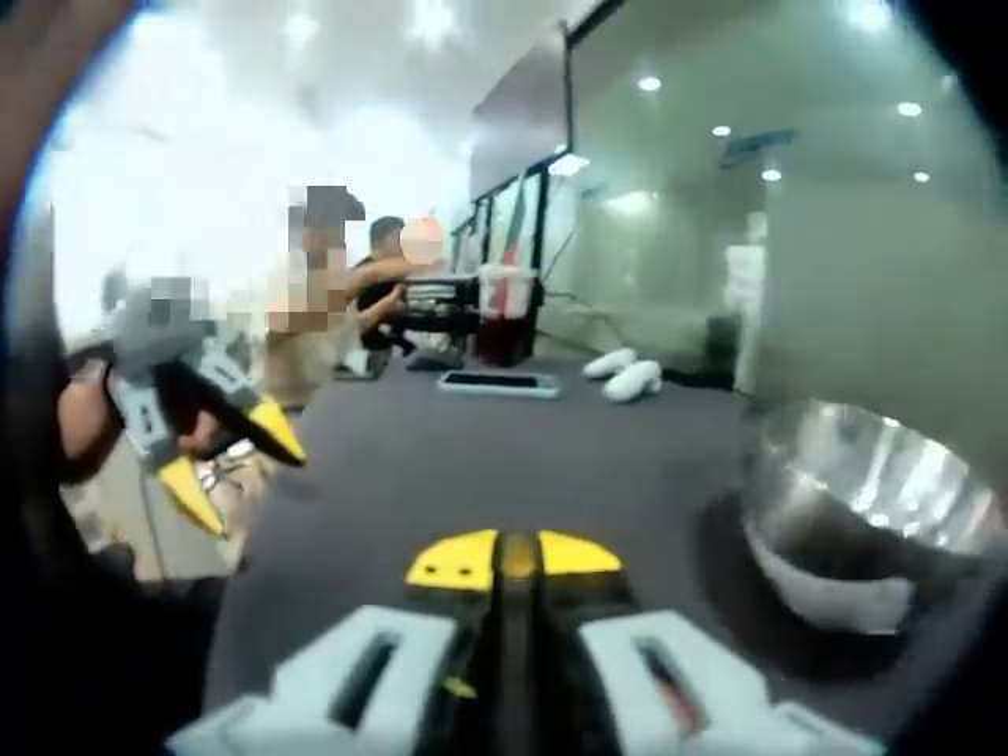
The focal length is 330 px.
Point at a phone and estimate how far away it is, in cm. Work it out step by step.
Position in the image: (466, 381)
Opposite edges: (440, 380), (559, 387)
Size in pixels = √((559 - 440)² + (387 - 380)²) = 119 px
True size ≈ 16.8 cm
Depth = focal length × true size / size in pixels = 330 × 16.8 / 119 = 46.6 cm
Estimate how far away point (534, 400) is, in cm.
42.7
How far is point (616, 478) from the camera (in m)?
0.250
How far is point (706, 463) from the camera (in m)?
0.276
